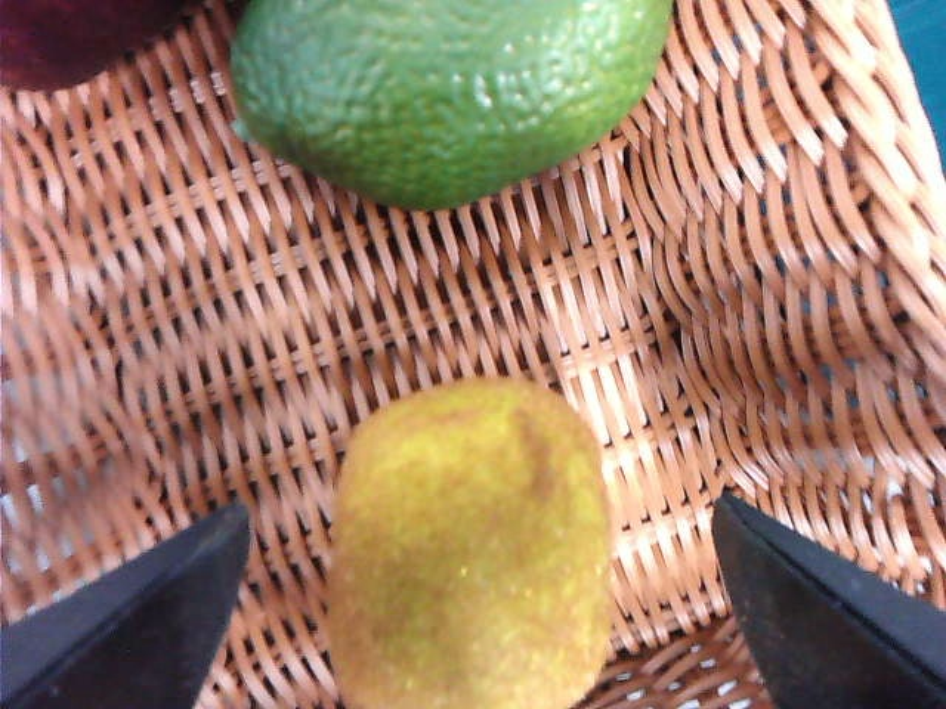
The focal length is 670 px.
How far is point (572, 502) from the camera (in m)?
0.116
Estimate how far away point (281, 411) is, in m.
0.160
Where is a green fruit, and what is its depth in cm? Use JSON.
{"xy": [442, 89], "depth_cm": 11.2}
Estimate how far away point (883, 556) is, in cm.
13.2
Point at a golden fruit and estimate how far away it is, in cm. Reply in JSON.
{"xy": [469, 545], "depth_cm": 11.1}
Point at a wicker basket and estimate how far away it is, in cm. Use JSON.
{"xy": [828, 294], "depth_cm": 12.4}
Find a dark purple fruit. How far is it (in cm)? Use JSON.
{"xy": [76, 30], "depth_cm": 12.4}
